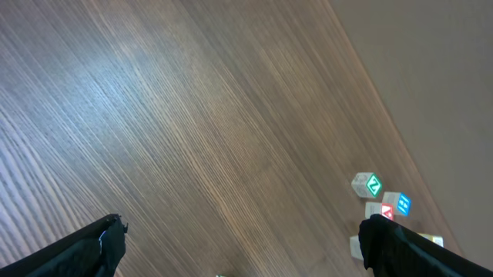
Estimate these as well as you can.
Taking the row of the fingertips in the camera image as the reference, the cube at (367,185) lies above it.
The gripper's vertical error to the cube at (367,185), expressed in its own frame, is 16.5 cm down.
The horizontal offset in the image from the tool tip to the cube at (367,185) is 18.9 cm right.
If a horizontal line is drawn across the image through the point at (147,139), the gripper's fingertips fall below it.
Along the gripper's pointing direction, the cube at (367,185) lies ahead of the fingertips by 24.8 cm.
